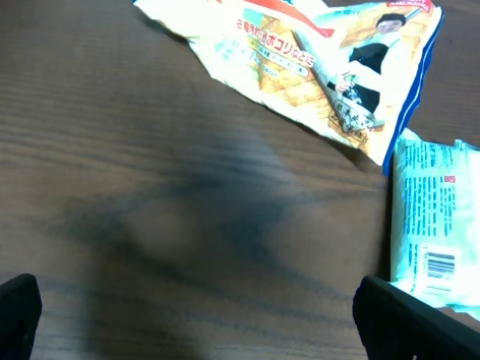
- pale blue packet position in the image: x=446, y=238
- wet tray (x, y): no wet tray visible
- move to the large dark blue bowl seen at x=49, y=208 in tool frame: no large dark blue bowl in view
